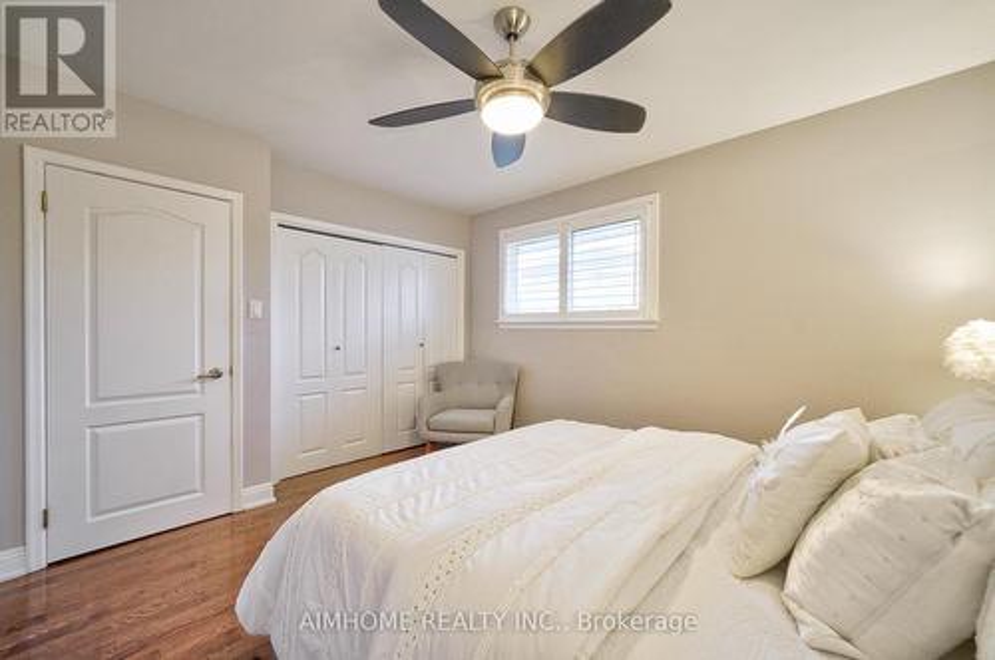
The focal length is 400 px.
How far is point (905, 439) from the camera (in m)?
1.224
